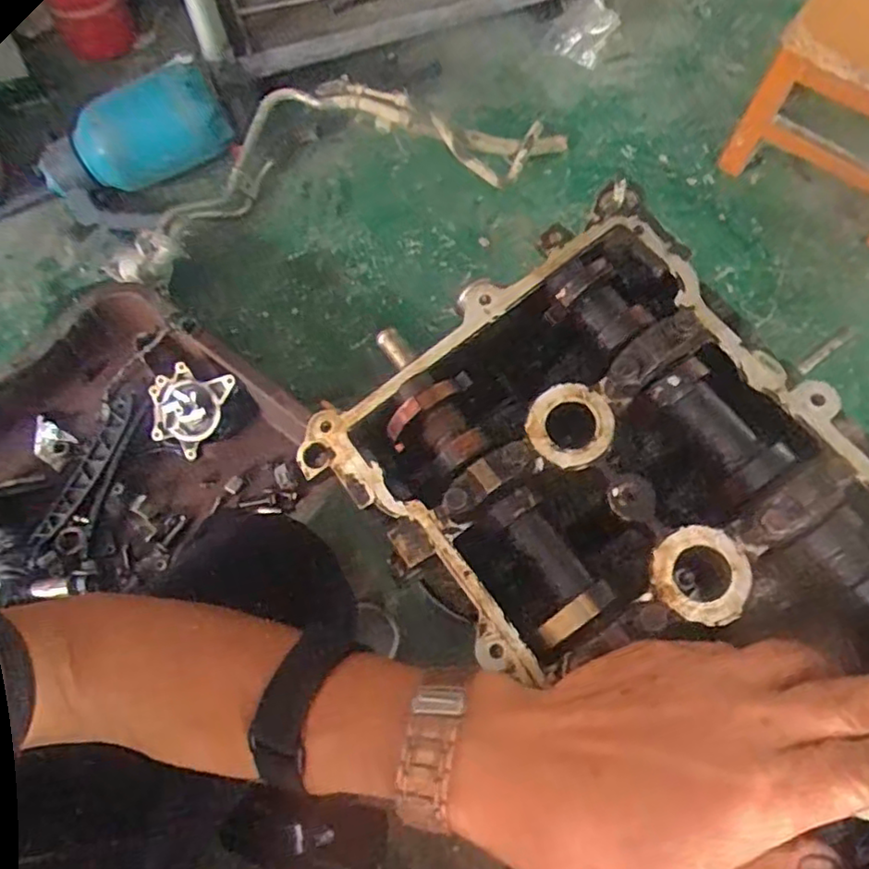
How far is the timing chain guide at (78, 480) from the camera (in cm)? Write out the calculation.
Edge pixels: (131, 394), (32, 564)
Real size: about 24.8 cm
Apparent size = sqrt((131 - 32)^2 + (564 - 394)^2) = 197 px
Focal length: about 640 px
Distance = focal length * real size / apparent size = 640 * 24.8 / 197 = 80.6 cm
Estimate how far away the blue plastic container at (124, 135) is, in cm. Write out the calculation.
Edge pixels: (45, 183), (218, 96)
Real size: about 27.9 cm
Apparent size = sqrt((218 - 45)^2 + (183 - 96)^2) = 194 px
Distance = focal length * real size / apparent size = 640 * 27.9 / 194 = 92.0 cm
